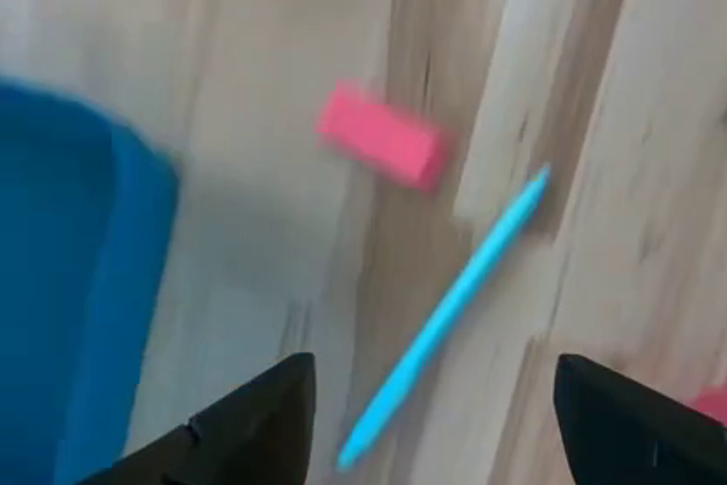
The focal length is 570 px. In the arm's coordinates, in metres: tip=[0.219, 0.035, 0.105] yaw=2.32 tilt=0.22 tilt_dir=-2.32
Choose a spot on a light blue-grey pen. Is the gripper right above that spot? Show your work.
Light blue-grey pen: pixel (441, 314)
Where the gripper would land: (425, 290)
Error right in the image ≈ 0.007 m
Error up in the image ≈ -0.009 m
Image right, in the arm's axes = (cos(yaw), sin(yaw)) = (cos(2.32), sin(2.32)) = (-0.681, 0.732)
Image up, in the arm's axes = (-sin(yaw), cos(yaw)) = (-0.732, -0.681)
Move = error right × image right + error up × image up = 0.007 × (-0.681, 0.732) + (-0.009) × (-0.732, -0.681) = (0.002, 0.011) m
New position = tip + move = (0.219, 0.035) + (0.002, 0.011) = (0.221, 0.046) m
Distance to move = √(0.002² + 0.011²) = 0.011 m
Lined up (within 0.02 m)? 0.011 < 0.02, so yes
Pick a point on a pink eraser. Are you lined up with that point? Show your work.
Pink eraser: pixel (382, 135)
Where the gripper would land: (425, 290)
Error right in the image ≈ -0.016 m
Error up in the image ≈ 0.063 m
Image right, in the arm's axes = (cos(yaw), sin(yaw)) = (cos(2.32), sin(2.32)) = (-0.681, 0.732)
Image up, in the arm's axes = (-sin(yaw), cos(yaw)) = (-0.732, -0.681)
Move = error right × image right + error up × image up = -0.016 × (-0.681, 0.732) + 0.063 × (-0.732, -0.681) = (-0.035, -0.055) m
New position = tip + move = (0.219, 0.035) + (-0.035, -0.055) = (0.184, -0.020) m
Distance to move = √((-0.035)² + (-0.055)²) = 0.065 m
Lined up (within 0.02 m)? 0.065 ≥ 0.02, so no
